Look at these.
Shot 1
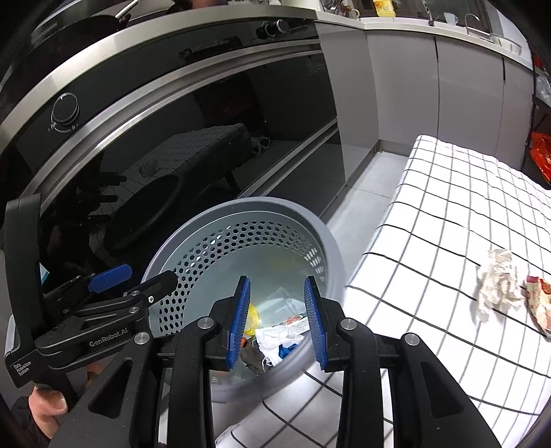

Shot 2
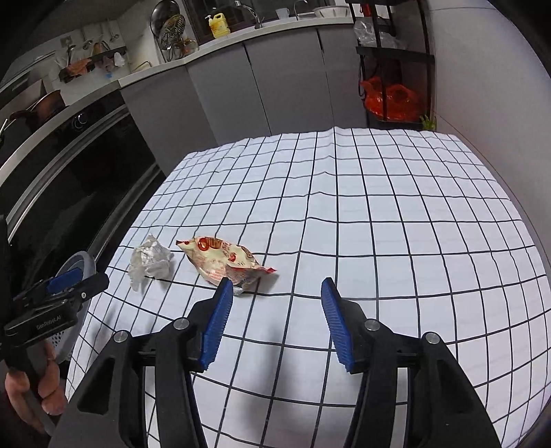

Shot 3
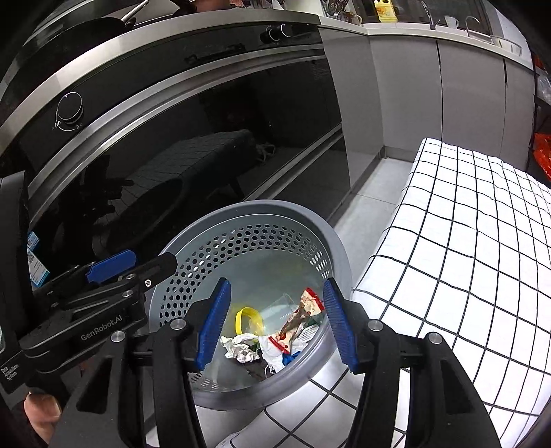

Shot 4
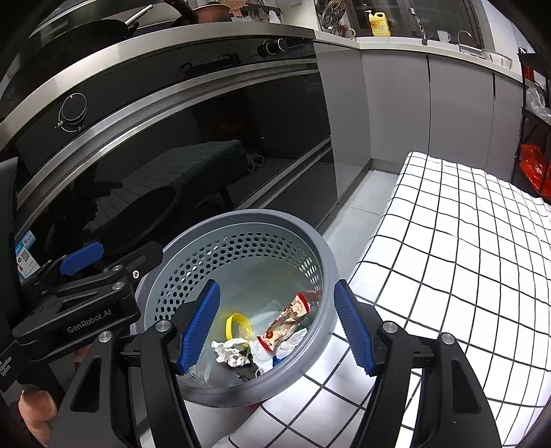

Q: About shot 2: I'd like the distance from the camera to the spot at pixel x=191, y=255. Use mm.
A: 216
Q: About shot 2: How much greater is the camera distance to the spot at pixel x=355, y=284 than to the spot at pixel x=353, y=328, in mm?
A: 106
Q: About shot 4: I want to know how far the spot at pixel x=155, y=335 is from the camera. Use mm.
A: 66
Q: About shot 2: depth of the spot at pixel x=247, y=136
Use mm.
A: 1131
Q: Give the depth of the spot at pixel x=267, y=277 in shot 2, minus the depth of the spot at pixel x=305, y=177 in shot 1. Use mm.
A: -406
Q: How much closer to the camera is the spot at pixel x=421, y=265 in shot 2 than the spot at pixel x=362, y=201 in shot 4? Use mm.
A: 810
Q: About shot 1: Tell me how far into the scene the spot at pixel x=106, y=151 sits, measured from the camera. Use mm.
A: 218
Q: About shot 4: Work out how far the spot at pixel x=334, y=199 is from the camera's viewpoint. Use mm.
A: 868
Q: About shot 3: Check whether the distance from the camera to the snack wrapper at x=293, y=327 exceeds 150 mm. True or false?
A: true
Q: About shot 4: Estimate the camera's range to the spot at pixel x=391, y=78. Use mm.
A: 717
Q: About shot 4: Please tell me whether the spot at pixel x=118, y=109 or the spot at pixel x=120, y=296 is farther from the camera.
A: spot at pixel x=118, y=109
